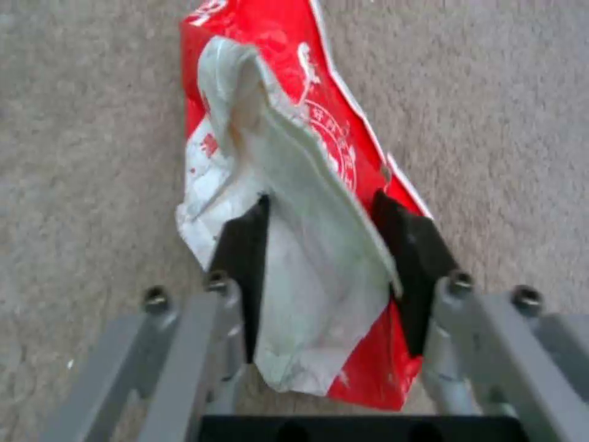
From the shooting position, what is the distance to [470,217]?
0.167 m

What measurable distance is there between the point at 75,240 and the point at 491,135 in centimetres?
22.3

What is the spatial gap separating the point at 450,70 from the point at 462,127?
3.0 centimetres

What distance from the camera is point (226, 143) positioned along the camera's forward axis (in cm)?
12.2

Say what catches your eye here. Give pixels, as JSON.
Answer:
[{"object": "wrapper", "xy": [295, 185]}]

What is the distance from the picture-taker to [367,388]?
0.405 ft

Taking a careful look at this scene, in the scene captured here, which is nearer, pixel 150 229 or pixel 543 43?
pixel 150 229

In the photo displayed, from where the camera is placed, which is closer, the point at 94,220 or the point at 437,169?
the point at 94,220

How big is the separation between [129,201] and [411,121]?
147mm

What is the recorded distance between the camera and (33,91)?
0.398 feet

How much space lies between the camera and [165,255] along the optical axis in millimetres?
122

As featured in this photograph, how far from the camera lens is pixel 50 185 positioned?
11.6 cm

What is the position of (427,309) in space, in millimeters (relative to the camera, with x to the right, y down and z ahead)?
(41, 20, 93)

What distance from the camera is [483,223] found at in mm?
169

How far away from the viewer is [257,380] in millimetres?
122

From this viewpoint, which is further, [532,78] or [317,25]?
[532,78]

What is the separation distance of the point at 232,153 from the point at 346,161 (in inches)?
1.95

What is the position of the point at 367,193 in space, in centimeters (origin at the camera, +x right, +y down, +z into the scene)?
(3.3, -1.0, 13.5)
